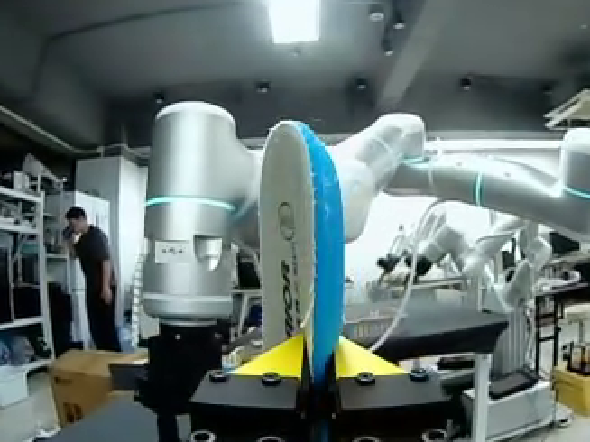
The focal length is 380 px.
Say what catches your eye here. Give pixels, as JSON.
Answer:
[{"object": "insole", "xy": [314, 318]}]

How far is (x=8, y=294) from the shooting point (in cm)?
263.3

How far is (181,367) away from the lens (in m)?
0.353

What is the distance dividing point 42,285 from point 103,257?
775mm

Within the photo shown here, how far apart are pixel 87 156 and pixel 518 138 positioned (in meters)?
6.155

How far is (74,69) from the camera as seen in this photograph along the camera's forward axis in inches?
146.58

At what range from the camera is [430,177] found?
68.9 cm

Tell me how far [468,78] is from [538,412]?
171.90 inches

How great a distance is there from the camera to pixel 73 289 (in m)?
3.485

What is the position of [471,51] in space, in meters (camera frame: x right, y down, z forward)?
(2.067, -1.993, 3.829)

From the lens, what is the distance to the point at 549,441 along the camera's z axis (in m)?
1.395

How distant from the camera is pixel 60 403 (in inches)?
62.92

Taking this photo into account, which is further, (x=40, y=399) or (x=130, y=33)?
(x=130, y=33)

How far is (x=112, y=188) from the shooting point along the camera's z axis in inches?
184.94

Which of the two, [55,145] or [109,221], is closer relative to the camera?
[55,145]

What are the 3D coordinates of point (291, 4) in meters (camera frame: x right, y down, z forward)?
(-0.037, -1.223, 1.916)

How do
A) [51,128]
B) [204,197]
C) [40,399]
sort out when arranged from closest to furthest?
[204,197] → [40,399] → [51,128]

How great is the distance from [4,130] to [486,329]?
15.364 feet
